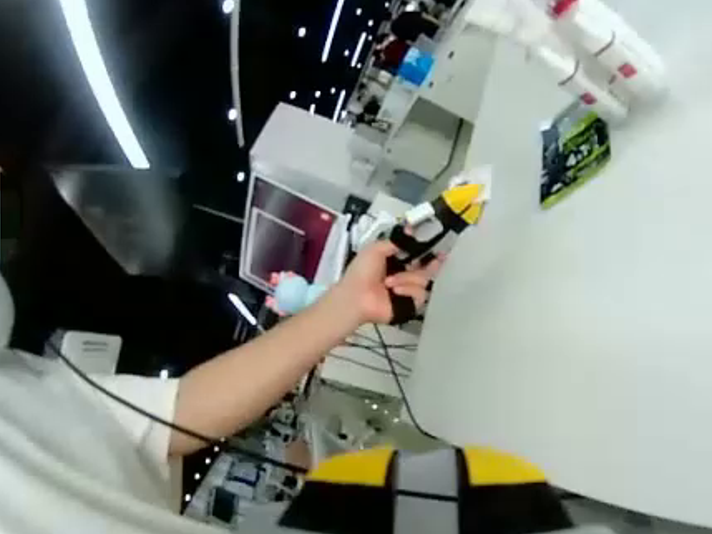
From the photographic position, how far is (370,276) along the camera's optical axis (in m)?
0.41

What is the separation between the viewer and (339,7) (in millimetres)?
4421

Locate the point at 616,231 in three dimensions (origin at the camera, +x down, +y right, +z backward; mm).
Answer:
(-34, 212, -228)

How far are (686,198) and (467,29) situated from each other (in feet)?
8.97

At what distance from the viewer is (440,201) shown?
0.38 meters

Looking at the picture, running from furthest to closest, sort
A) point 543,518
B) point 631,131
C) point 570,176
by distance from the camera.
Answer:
point 570,176
point 631,131
point 543,518

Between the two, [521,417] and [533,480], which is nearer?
[533,480]

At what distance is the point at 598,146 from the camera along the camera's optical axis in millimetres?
277

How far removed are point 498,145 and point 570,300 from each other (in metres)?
0.40

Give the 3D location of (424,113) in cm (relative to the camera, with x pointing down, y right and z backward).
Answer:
(-178.2, 71.6, -368.4)

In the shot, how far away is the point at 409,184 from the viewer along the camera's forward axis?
4.31 metres

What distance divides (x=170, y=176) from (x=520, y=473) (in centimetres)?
65.9

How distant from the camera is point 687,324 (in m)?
0.14

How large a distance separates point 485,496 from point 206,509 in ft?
21.75

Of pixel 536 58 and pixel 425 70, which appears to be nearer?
pixel 536 58

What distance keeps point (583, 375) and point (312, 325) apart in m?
0.29

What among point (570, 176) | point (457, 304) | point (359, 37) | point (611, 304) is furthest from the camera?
point (359, 37)

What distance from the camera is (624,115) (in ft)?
0.77

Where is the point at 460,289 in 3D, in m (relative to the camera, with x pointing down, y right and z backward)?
(0.033, 0.157, -0.508)

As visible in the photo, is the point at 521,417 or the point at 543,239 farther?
the point at 543,239

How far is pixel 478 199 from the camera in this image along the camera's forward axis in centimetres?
36.9

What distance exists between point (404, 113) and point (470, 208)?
3.35m

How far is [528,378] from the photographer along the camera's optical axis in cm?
27.9
